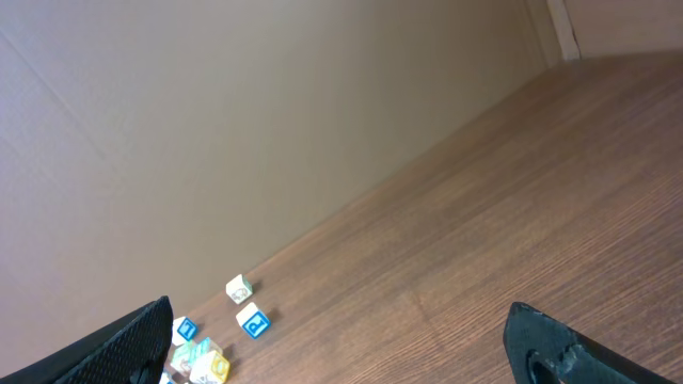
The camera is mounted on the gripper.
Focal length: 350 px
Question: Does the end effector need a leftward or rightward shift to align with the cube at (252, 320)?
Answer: left

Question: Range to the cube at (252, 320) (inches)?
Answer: 17.8

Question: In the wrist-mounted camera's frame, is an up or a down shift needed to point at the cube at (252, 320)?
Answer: down

